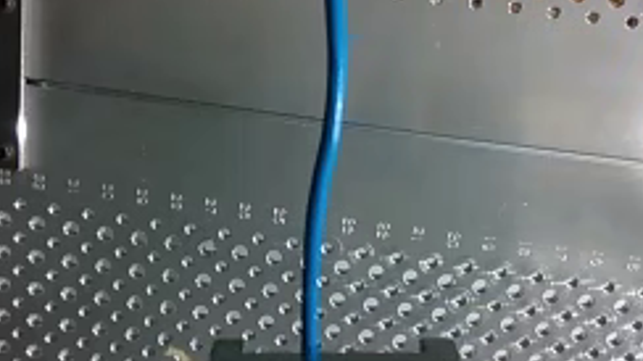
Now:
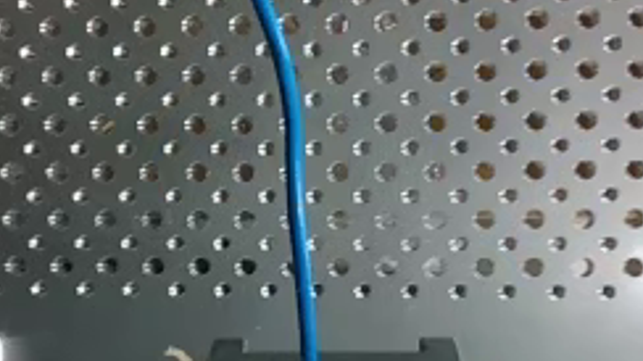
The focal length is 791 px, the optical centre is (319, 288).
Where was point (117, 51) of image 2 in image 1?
out of view
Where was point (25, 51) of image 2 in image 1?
out of view
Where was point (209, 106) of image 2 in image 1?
out of view
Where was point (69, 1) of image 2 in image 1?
out of view
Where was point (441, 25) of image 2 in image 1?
out of view
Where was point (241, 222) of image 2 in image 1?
out of view
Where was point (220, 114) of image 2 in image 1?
out of view
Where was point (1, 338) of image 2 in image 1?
out of view
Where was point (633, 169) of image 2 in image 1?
out of view
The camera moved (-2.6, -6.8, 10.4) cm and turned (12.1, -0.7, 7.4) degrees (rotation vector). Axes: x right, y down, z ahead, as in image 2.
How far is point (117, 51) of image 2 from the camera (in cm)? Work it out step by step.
Match in image 1: out of view, so can't triangulate
Depth ≈ 33.3 cm
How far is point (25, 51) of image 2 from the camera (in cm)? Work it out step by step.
Match in image 1: out of view, so can't triangulate
Depth ≈ 33.5 cm
